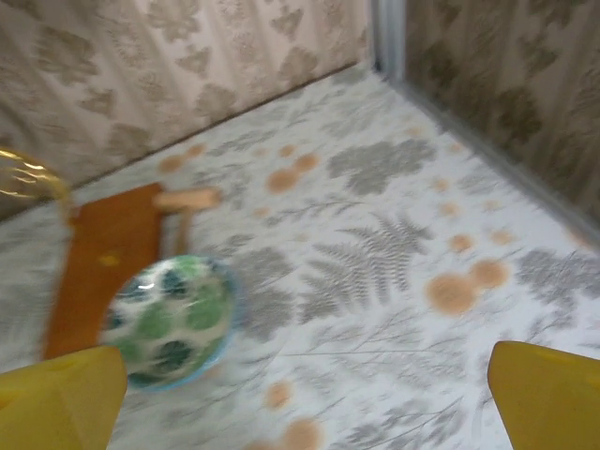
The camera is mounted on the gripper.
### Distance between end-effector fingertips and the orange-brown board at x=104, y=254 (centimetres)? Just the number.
40.1

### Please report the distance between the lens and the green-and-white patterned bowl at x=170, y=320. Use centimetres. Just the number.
35.7

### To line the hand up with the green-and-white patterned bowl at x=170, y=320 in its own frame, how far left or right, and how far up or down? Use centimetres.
12.9 left, then 16.4 down

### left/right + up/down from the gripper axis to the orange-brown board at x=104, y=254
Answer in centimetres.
22.9 left, then 13.8 down

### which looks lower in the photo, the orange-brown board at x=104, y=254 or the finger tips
the finger tips

